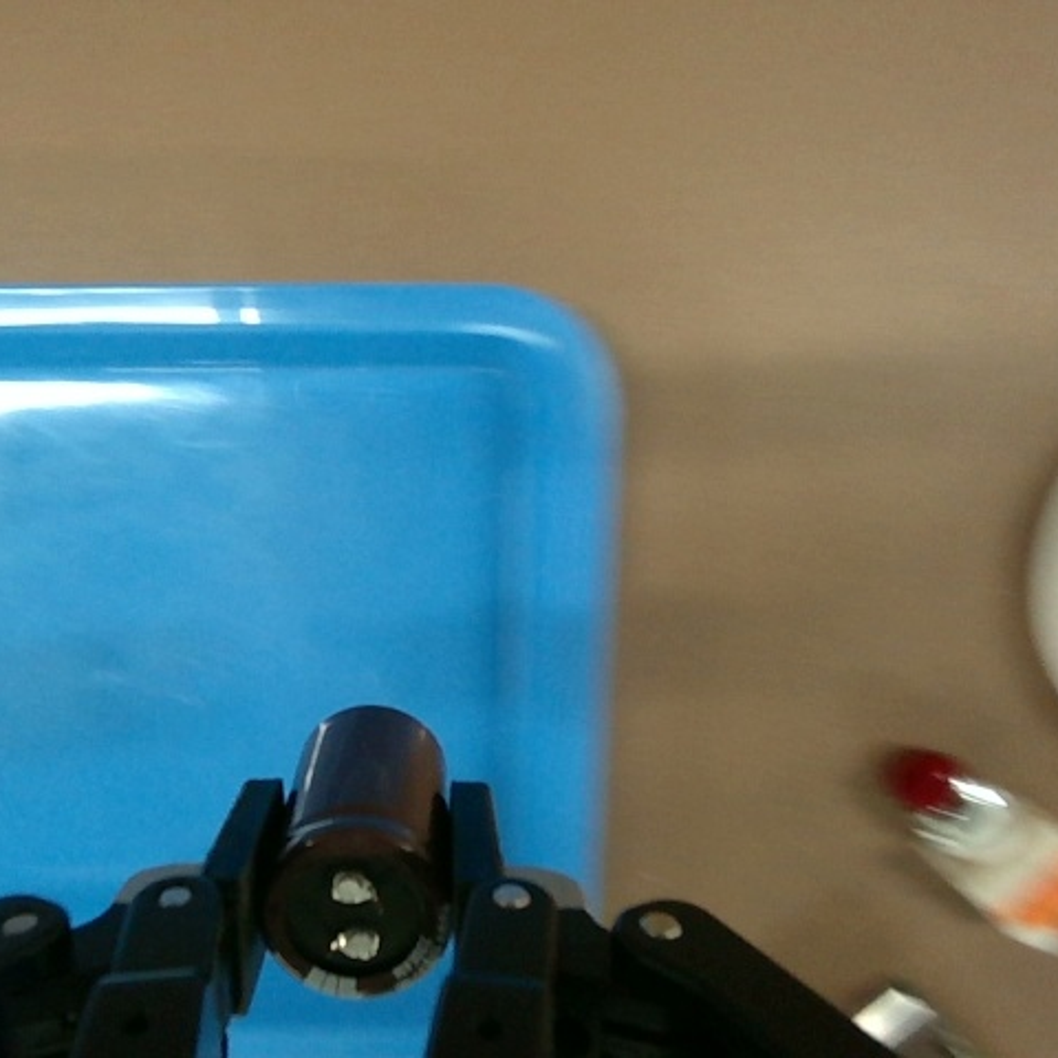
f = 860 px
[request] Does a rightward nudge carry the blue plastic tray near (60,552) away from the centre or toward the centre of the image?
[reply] toward the centre
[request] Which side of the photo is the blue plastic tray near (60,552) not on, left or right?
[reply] right
